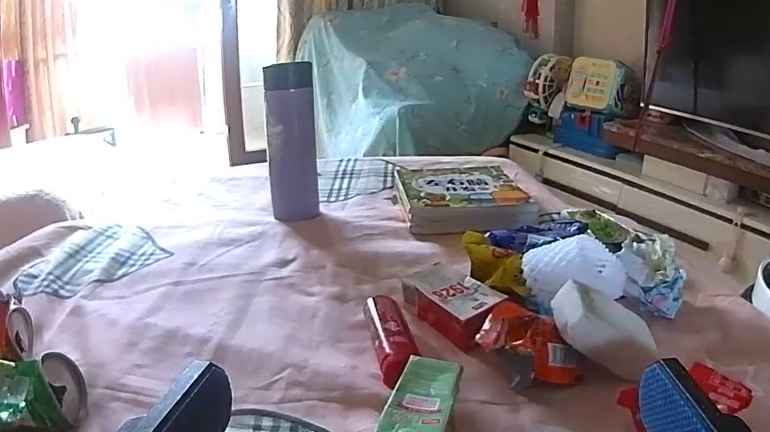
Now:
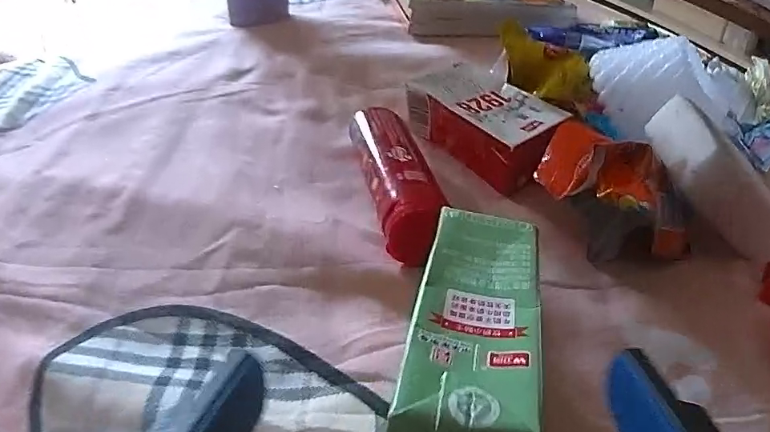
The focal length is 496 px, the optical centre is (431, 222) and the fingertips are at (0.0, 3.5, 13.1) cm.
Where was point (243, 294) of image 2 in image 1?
[295, 405]
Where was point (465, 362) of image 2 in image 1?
[409, 421]
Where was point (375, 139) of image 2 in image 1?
[378, 316]
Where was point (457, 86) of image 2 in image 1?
[435, 280]
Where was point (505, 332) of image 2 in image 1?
[432, 411]
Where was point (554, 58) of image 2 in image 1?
[499, 257]
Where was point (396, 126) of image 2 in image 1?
[392, 308]
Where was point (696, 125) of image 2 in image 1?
[576, 298]
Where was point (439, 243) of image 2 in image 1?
[405, 372]
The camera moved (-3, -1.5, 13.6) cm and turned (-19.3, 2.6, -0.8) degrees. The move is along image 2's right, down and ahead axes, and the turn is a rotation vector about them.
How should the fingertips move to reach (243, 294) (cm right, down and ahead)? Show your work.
In image 1: (295, 405)
Lens distortion: too large to triangulate
Estimated depth: about 18.2 cm
Right of the camera: about -7.3 cm
Down from the camera: about 2.8 cm
From the fingertips = (right, down, depth) - fingertips = (-7.3, 2.8, 18.2) - (0.0, 3.5, 13.1) = (-7.3, -0.7, 5.1) cm
Would the fingertips close on that exact spot? no
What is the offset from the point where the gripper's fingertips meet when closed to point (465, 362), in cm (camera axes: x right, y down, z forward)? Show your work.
In image 1: (409, 421)
Lens distortion: too large to triangulate
Estimated depth: about 10.6 cm
Right of the camera = (x - centre x) * depth / focal length = (465 - 431) * 10.6 / 496 = 0.7 cm
Down from the camera = (y - centre y) * depth / focal length = (362 - 222) * 10.6 / 496 = 3.0 cm
From the fingertips = (right, down, depth) - fingertips = (0.7, 3.0, 10.6) - (0.0, 3.5, 13.1) = (0.7, -0.5, -2.5) cm
Would the fingertips close on that exact spot? maybe
